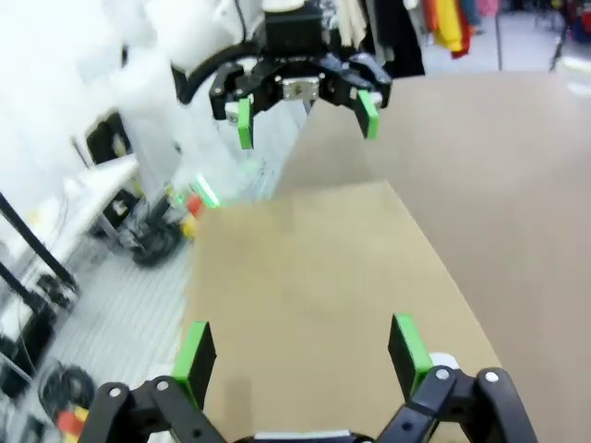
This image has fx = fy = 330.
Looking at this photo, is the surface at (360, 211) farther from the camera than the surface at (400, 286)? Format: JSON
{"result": true}
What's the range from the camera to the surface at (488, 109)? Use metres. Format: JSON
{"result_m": 0.512}
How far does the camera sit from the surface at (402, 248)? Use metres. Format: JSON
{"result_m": 0.251}
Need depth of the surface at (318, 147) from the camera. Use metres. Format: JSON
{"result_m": 0.595}
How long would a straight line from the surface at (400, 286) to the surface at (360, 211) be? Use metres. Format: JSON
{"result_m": 0.090}
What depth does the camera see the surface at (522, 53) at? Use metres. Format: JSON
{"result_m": 2.757}
